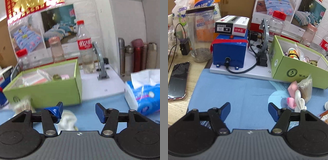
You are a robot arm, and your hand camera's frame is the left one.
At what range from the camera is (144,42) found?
0.523 meters

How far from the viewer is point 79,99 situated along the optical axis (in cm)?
28.4

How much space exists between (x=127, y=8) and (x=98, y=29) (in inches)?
9.86

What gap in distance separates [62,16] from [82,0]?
0.479 feet

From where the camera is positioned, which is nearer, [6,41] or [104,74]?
[104,74]

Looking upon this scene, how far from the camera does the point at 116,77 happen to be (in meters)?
0.383

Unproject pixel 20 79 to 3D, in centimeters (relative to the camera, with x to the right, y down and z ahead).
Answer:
(-27.8, -0.5, 39.3)

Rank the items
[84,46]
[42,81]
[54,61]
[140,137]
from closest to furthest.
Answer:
[140,137] < [42,81] < [84,46] < [54,61]

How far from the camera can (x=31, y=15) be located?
1.348ft

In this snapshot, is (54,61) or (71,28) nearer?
(54,61)

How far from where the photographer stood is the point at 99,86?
1.170 feet

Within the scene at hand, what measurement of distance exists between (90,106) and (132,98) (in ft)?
0.423

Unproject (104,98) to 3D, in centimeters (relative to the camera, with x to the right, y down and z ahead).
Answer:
(8.0, 5.8, 30.6)

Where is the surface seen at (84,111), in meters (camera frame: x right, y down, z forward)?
(0.014, 0.094, 0.278)

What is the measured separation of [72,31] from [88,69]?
232 millimetres

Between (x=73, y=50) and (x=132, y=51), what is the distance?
1.170ft

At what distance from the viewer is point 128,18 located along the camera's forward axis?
0.455 metres

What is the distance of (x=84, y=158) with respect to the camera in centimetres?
3.6

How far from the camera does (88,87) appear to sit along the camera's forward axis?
36.0 cm

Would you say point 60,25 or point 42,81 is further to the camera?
point 60,25

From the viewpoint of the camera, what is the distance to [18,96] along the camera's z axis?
284 millimetres

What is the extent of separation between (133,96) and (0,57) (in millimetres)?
775

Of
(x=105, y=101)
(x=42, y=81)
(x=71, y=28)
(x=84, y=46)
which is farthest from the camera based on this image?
(x=71, y=28)
